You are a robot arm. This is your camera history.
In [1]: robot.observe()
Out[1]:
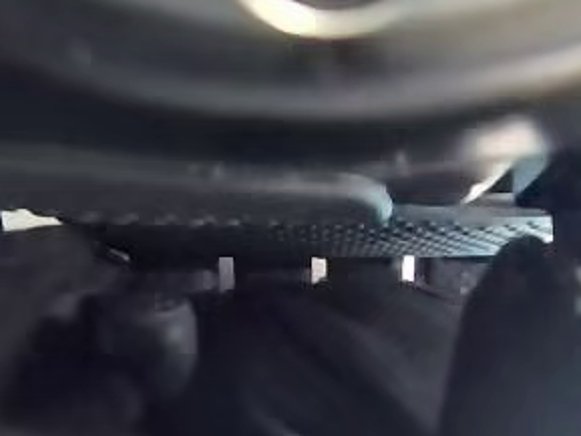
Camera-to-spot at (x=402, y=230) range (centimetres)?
8.3 centimetres.
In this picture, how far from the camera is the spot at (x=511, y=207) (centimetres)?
6.9 centimetres.
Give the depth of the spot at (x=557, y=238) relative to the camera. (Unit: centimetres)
6.2 centimetres.
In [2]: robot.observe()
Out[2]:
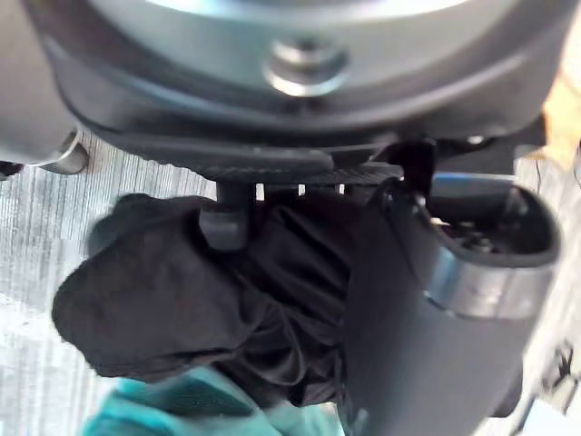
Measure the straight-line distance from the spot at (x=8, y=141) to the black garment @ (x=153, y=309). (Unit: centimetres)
22.3 centimetres.
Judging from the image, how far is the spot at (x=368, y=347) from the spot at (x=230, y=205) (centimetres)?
6.4 centimetres.
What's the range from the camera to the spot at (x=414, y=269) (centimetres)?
4.8 centimetres.
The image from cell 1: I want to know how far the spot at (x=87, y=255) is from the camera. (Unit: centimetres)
11.2 centimetres.
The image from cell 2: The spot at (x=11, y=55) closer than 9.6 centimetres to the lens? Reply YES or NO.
NO.
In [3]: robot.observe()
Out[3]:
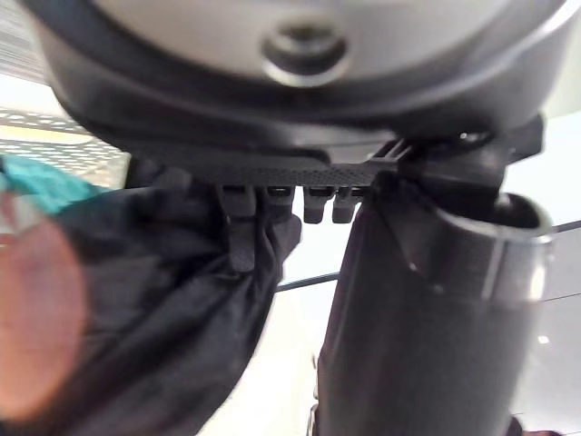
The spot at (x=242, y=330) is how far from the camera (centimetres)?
10.0 centimetres.
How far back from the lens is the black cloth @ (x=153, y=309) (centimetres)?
8.9 centimetres.
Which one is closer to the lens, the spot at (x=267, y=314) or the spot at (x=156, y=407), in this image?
The spot at (x=156, y=407).
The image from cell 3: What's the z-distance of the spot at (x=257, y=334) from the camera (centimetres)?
10.3 centimetres.
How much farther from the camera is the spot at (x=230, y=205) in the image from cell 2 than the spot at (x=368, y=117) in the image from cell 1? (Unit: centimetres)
4.1 centimetres.
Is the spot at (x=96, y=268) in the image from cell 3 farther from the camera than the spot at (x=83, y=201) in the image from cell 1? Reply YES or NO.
YES.
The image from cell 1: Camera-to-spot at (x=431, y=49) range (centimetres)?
5.2 centimetres.
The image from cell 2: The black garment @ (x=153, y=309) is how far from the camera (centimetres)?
9.2 centimetres.
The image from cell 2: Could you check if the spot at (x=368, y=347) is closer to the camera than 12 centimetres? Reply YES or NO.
YES.
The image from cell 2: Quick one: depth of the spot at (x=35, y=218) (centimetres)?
51.5 centimetres.
